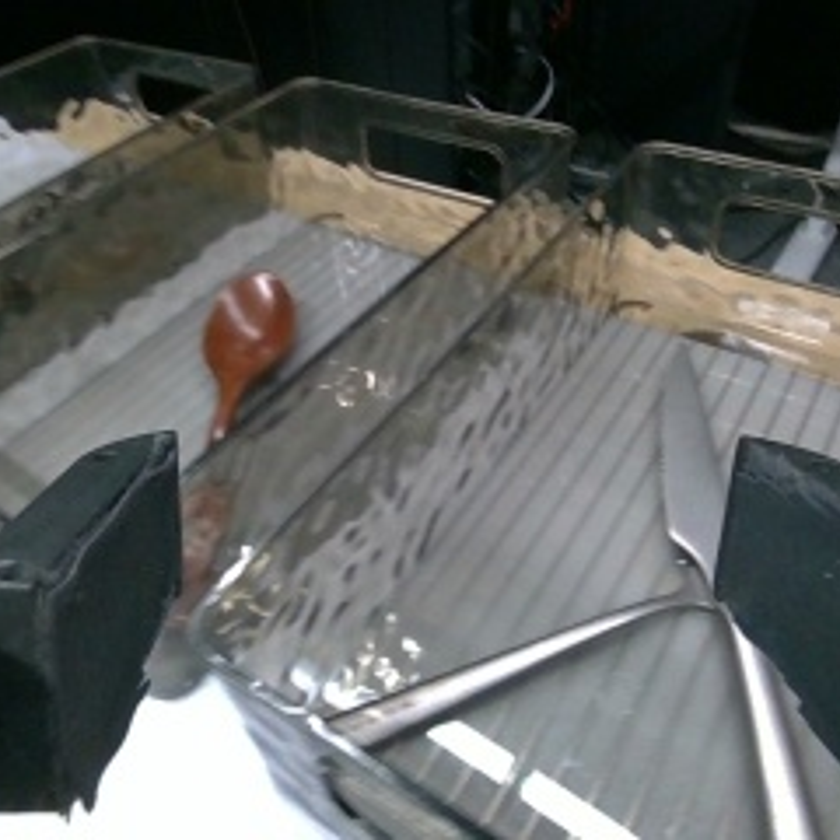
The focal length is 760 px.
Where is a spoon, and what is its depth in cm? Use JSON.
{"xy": [253, 316], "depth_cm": 33.5}
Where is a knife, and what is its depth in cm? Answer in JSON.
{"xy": [691, 463], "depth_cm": 27.5}
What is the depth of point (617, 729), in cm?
21.4
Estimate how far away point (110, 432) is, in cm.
32.0
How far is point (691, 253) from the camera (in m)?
0.32
